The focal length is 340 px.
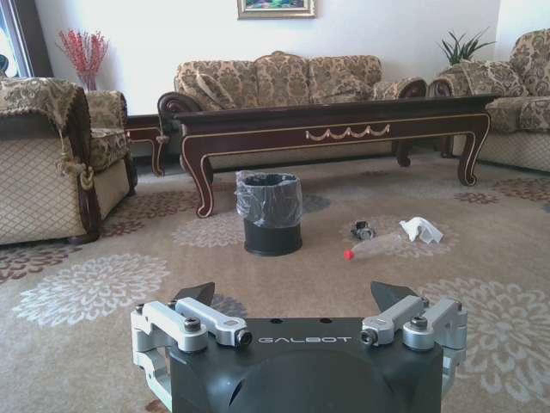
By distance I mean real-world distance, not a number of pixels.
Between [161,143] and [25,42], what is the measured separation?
1.371 metres

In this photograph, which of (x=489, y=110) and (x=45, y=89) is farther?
(x=489, y=110)

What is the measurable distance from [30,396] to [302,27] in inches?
143.72

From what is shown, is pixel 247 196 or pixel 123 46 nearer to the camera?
pixel 247 196

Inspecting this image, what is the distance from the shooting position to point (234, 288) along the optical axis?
1015 millimetres

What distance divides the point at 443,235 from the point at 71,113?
1478 millimetres

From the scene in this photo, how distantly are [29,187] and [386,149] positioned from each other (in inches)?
102.02

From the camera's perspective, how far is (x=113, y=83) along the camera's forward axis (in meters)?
3.228

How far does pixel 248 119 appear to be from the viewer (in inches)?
62.71

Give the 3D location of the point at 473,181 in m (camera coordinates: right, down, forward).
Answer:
(1.138, -0.174, 1.946)

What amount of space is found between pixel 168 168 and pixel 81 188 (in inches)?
74.04

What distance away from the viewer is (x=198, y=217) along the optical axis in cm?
170.4

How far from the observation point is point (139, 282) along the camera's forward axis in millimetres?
1088

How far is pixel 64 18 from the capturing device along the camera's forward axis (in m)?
3.045

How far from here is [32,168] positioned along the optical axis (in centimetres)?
128.6

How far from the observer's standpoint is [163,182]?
2.574m

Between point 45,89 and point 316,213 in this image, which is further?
point 316,213

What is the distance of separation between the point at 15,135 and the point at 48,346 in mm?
804

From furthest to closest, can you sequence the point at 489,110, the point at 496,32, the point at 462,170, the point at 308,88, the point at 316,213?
1. the point at 496,32
2. the point at 308,88
3. the point at 489,110
4. the point at 462,170
5. the point at 316,213

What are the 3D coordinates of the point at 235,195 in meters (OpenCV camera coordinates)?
(-0.243, -0.091, 2.012)

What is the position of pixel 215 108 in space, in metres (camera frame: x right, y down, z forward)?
(-0.492, -0.828, 2.740)

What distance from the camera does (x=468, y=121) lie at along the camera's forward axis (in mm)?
1823

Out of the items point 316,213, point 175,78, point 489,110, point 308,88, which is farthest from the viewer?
point 308,88
